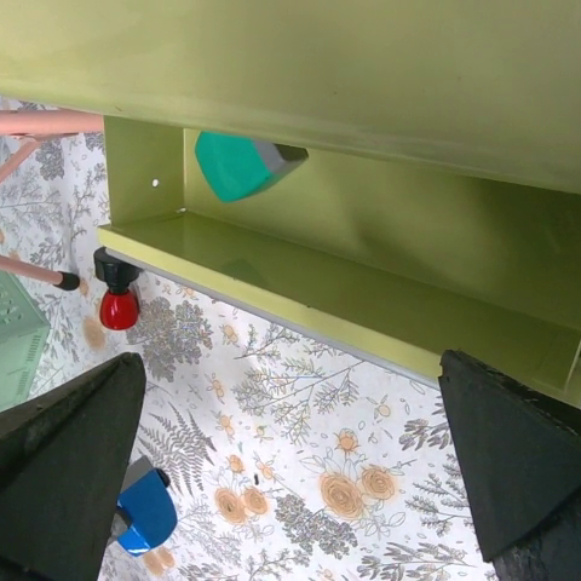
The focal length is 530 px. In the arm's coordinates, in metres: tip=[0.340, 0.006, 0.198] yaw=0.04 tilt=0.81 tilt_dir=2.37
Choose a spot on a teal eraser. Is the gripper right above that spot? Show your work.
Teal eraser: at (245, 164)
Going straight down, the gripper lands at: (441, 271)
Offset right in the image ≈ -0.094 m
Offset up in the image ≈ 0.046 m
Image right, in the arm's axes = (cos(yaw), sin(yaw)) = (cos(0.04), sin(0.04)) = (0.999, 0.040)
Image up, in the arm's axes = (-sin(yaw), cos(yaw)) = (-0.040, 0.999)
Move = offset right × image right + offset up × image up = -0.094 × (0.999, 0.040) + 0.046 × (-0.040, 0.999) = (-0.096, 0.042) m
Target = tip + move = (0.340, 0.006) + (-0.096, 0.042) = (0.244, 0.048) m
Distance to move = √((-0.096)² + 0.042²) = 0.105 m
Lined up (within 0.02 m)? 0.105 ≥ 0.02, so no
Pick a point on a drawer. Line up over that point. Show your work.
Drawer: at (412, 260)
Going straight down, the gripper lands at: (441, 271)
Offset right in the image ≈ -0.014 m
Offset up in the image ≈ 0.004 m
Image right, in the arm's axes = (cos(yaw), sin(yaw)) = (cos(0.04), sin(0.04)) = (0.999, 0.040)
Image up, in the arm's axes = (-sin(yaw), cos(yaw)) = (-0.040, 0.999)
Move = offset right × image right + offset up × image up = -0.014 × (0.999, 0.040) + 0.004 × (-0.040, 0.999) = (-0.014, 0.003) m
Target = tip + move = (0.340, 0.006) + (-0.014, 0.003) = (0.326, 0.009) m
Distance to move = √((-0.014)² + 0.003²) = 0.014 m
Already lined up (within 0.02 m)? 0.014 < 0.02, so yes
